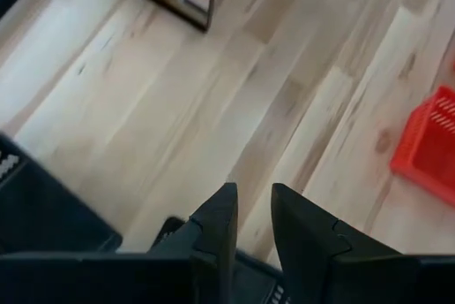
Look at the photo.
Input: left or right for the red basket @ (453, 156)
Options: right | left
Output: right
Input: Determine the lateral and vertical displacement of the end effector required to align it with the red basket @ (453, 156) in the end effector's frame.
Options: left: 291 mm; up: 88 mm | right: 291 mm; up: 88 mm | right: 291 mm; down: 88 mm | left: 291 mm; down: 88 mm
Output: right: 291 mm; down: 88 mm
